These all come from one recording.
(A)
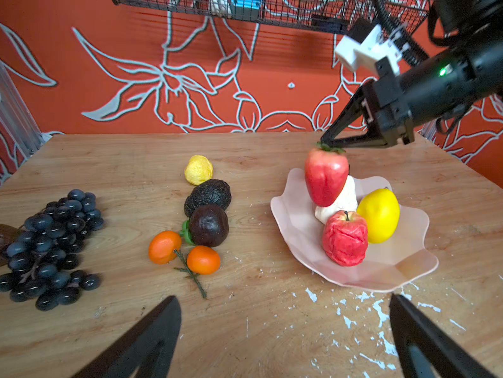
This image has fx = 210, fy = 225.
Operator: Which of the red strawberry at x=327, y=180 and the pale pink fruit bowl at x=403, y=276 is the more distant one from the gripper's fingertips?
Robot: The pale pink fruit bowl
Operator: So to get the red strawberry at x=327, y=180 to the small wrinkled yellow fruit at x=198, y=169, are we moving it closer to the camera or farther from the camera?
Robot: Farther
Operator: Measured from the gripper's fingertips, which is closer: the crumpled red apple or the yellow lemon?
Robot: The crumpled red apple
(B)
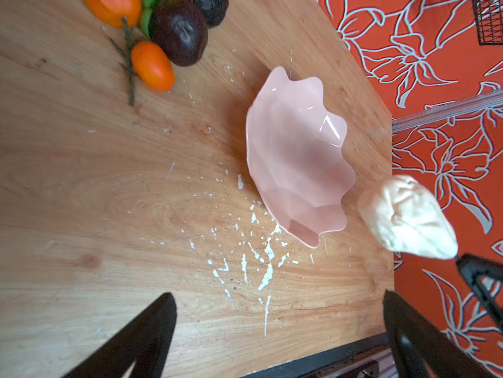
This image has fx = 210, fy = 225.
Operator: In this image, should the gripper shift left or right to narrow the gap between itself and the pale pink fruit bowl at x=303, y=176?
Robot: Right
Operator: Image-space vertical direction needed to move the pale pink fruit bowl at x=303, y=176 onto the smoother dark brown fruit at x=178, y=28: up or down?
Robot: Up
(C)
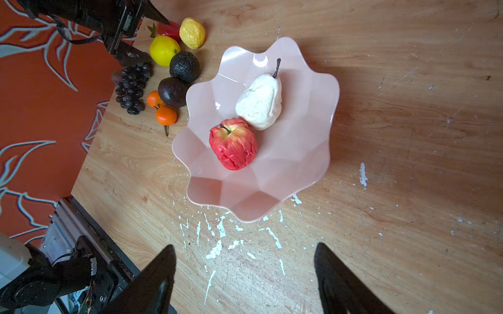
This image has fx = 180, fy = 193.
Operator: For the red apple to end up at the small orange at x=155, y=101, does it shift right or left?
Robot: Left
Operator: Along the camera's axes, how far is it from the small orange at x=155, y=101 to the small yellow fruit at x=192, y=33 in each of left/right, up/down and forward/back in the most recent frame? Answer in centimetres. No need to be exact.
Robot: Right: 9 centimeters; up: 14 centimeters; back: 1 centimeter
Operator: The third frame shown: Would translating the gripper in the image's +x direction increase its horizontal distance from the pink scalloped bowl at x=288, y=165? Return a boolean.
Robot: False
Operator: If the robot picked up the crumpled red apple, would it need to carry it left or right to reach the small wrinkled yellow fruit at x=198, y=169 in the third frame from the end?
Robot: Left
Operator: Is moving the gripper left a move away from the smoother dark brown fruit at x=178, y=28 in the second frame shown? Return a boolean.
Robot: False
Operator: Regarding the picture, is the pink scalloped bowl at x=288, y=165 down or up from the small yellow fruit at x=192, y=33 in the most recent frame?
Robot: Down
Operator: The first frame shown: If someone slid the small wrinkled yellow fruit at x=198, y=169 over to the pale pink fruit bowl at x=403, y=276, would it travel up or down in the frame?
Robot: Down
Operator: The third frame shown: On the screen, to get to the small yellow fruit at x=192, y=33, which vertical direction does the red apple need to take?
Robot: Up
